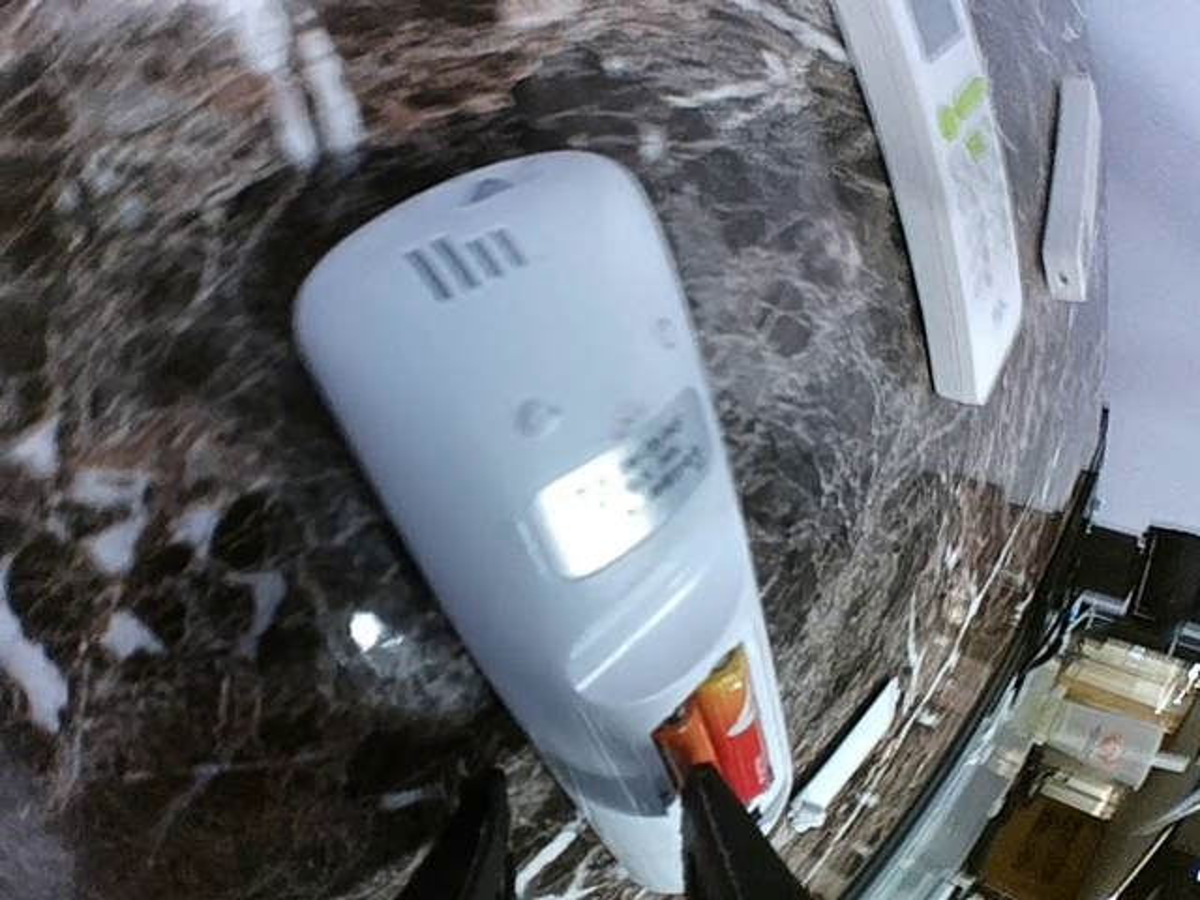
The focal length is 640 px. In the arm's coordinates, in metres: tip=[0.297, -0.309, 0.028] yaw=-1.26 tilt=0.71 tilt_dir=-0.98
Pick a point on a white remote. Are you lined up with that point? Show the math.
White remote: pixel (914, 47)
Spot straight below the gripper: (599, 793)
Offset right in the picture: about 0.088 m
Offset up in the picture: about 0.133 m
Picture right, in the arm's axes = (cos(yaw), sin(yaw)) = (cos(-1.26), sin(-1.26)) = (0.306, -0.952)
Picture up, in the arm's axes = (-sin(yaw), cos(yaw)) = (0.952, 0.306)
Move = offset right * picture right + offset up * picture up = 0.088 * (0.306, -0.952) + 0.133 * (0.952, 0.306) = (0.154, -0.043) m
Goal = tip + move = (0.297, -0.309) + (0.154, -0.043) = (0.451, -0.352) m
Distance to move = sqrt(0.154^2 + (-0.043)^2) = 0.160 m
Lined up (within 0.02 m)? 0.160 >= 0.02, so no
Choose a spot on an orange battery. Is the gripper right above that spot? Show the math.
Orange battery: pixel (681, 739)
Spot straight below the gripper: (599, 793)
Offset right in the picture: about 0.011 m
Offset up in the picture: about 0.010 m
Picture right, in the arm's axes = (cos(yaw), sin(yaw)) = (cos(-1.26), sin(-1.26)) = (0.306, -0.952)
Picture up, in the arm's axes = (-sin(yaw), cos(yaw)) = (0.952, 0.306)
Move = offset right * picture right + offset up * picture up = 0.011 * (0.306, -0.952) + 0.010 * (0.952, 0.306) = (0.013, -0.007) m
Goal = tip + move = (0.297, -0.309) + (0.013, -0.007) = (0.310, -0.316) m
Distance to move = sqrt(0.013^2 + (-0.007)^2) = 0.015 m
Lined up (within 0.02 m)? 0.015 < 0.02, so yes
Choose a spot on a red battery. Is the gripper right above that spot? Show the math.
Red battery: pixel (726, 704)
Spot straight below the gripper: (599, 793)
Offset right in the picture: about 0.020 m
Offset up in the picture: about 0.013 m
Picture right, in the arm's axes = (cos(yaw), sin(yaw)) = (cos(-1.26), sin(-1.26)) = (0.306, -0.952)
Picture up, in the arm's axes = (-sin(yaw), cos(yaw)) = (0.952, 0.306)
Move = offset right * picture right + offset up * picture up = 0.020 * (0.306, -0.952) + 0.013 * (0.952, 0.306) = (0.018, -0.015) m
Goal = tip + move = (0.297, -0.309) + (0.018, -0.015) = (0.315, -0.324) m
Distance to move = sqrt(0.018^2 + (-0.015)^2) = 0.023 m
Lined up (within 0.02 m)? 0.023 >= 0.02, so no
